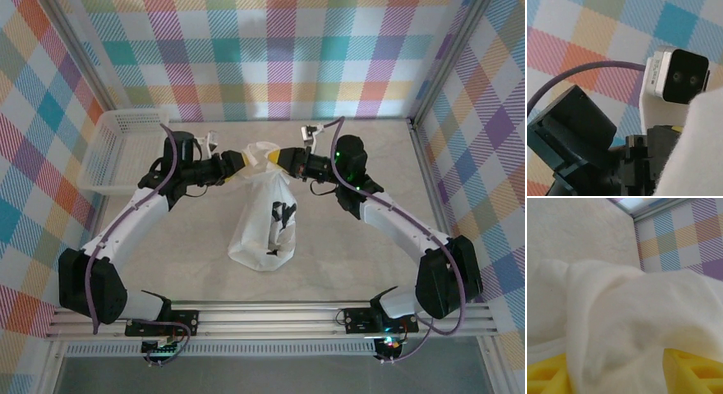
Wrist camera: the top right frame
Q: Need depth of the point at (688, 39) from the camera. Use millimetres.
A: About 689 mm.
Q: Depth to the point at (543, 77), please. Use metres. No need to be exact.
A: About 0.70 m.
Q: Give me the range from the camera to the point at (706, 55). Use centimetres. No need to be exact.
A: About 69 cm.
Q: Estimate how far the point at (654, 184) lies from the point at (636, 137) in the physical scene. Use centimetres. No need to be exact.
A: About 4 cm.
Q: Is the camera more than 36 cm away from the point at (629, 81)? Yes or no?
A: Yes.
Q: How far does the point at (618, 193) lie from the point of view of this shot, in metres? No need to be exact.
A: About 0.26 m.
